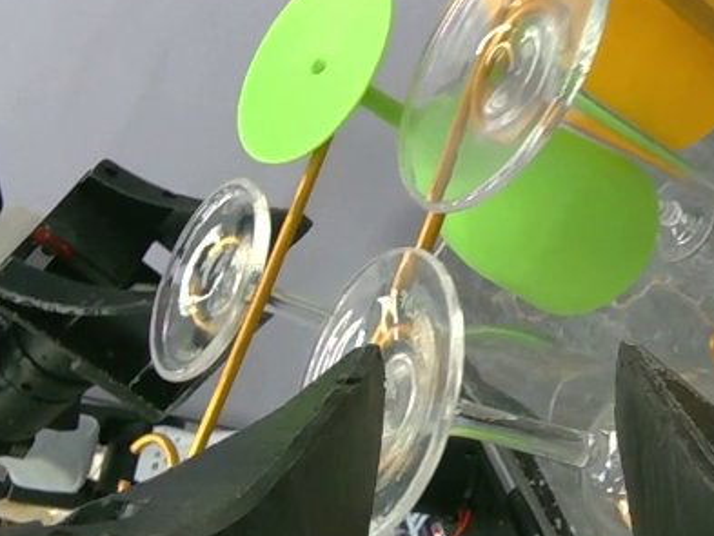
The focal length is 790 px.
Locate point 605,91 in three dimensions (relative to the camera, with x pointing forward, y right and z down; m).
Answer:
(0.302, 0.099, -0.071)

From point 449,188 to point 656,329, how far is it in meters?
0.402

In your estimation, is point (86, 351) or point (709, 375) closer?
point (86, 351)

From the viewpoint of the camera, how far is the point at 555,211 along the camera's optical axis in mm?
312

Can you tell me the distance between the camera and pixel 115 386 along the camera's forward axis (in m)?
0.399

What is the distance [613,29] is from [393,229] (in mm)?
615

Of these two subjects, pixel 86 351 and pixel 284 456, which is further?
pixel 86 351

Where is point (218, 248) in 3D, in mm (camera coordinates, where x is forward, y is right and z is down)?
(279, -45, -7)

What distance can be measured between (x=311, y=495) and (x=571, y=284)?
0.256 metres

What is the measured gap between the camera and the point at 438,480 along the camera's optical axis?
0.649 metres

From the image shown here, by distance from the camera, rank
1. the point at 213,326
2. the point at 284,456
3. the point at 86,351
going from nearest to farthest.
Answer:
the point at 284,456, the point at 213,326, the point at 86,351

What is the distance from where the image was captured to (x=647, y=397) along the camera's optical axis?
0.106 m

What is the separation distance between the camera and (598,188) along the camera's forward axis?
1.038ft

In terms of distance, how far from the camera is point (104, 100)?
29.63 inches

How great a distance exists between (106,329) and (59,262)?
0.058 metres

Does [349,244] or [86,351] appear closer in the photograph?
[86,351]

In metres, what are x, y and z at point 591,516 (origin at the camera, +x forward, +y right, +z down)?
(0.536, 0.166, 0.177)

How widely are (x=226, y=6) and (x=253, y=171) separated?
16.5 centimetres

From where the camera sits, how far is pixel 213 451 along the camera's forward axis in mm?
95

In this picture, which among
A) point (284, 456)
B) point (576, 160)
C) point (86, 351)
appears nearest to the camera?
point (284, 456)

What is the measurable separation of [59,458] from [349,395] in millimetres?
606

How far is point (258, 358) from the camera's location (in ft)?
3.115

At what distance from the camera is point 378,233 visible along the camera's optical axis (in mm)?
896
